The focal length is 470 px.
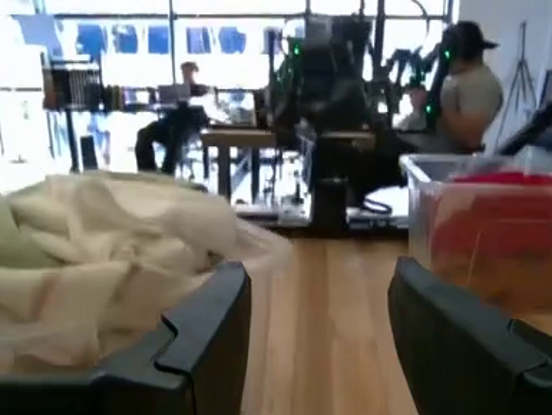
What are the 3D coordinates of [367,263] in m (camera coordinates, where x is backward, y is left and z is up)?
(-0.570, -0.113, -0.068)

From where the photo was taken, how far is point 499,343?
0.07 m

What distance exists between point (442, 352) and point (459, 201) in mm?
463

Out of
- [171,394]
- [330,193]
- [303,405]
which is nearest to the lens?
[171,394]

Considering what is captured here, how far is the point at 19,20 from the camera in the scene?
11.307 feet

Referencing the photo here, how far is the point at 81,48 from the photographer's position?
3.45 meters

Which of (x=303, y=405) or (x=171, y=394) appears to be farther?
(x=303, y=405)

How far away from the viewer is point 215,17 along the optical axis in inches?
131.53

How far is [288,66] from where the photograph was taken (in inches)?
25.20

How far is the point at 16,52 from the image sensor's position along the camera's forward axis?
137.93 inches

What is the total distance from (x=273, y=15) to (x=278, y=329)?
10.749ft

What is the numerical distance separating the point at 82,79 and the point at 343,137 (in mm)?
3096

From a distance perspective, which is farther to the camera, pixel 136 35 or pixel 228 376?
pixel 136 35

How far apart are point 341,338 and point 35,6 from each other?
390.5 cm

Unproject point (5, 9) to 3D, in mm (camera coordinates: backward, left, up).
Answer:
(-3445, 2042, 1492)

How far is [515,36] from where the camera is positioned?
3018 millimetres

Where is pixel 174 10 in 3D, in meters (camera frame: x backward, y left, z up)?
(-3.387, 0.748, 1.446)

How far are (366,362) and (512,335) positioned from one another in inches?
13.49

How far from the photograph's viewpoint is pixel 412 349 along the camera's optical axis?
0.09 metres

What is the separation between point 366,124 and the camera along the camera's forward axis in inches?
26.55

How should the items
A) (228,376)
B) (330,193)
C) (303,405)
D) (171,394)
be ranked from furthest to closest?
(330,193)
(303,405)
(228,376)
(171,394)

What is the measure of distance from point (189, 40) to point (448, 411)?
141.63 inches

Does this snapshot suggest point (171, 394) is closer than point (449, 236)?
Yes
